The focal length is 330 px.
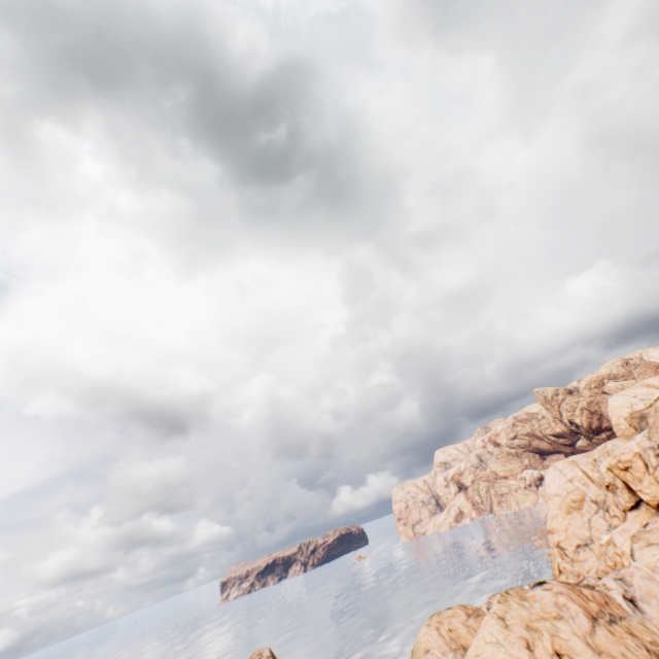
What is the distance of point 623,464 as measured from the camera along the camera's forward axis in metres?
51.0

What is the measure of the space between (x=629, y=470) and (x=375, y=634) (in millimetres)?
62079

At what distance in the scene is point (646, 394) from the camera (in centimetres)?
6825

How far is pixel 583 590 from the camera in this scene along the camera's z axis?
22.6 m

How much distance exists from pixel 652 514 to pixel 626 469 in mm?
6436

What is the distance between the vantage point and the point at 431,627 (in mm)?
41500

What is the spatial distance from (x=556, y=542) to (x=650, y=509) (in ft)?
83.9

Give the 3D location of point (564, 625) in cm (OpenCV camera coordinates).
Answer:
(1456, 1832, 2039)

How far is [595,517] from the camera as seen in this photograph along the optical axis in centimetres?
6347

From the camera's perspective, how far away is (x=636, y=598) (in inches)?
872

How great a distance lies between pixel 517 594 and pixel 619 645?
18.2 feet

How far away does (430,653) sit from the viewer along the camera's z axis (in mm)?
29016

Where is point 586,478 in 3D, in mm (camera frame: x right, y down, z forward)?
(51703, 29944, 66312)

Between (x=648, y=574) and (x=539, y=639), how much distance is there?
11210mm

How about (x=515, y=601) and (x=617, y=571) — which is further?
(x=617, y=571)

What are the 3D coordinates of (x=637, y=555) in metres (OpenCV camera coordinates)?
(26.51, 19.43, 28.33)

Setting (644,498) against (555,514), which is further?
(555,514)

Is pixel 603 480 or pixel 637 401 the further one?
pixel 637 401

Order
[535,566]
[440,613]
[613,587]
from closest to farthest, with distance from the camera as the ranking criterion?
[613,587]
[440,613]
[535,566]

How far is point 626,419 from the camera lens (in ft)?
204

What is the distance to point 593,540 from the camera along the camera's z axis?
62594mm

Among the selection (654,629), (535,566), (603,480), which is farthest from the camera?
(535,566)

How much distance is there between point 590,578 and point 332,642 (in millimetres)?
77344
